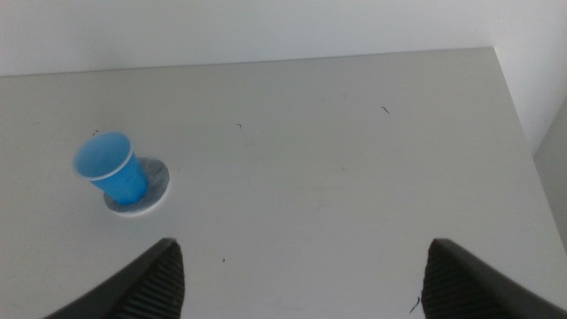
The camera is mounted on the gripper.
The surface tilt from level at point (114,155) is 10°.
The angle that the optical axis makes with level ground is 52°.
